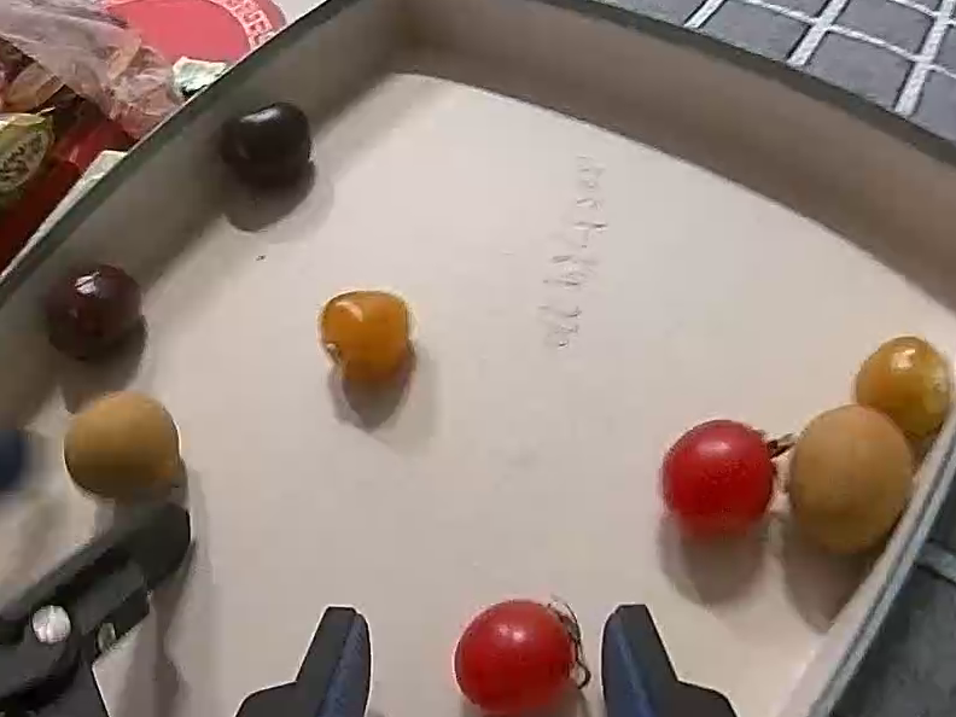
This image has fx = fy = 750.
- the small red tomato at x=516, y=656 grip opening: 22 millimeters.
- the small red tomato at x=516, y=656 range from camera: 118 millimeters.
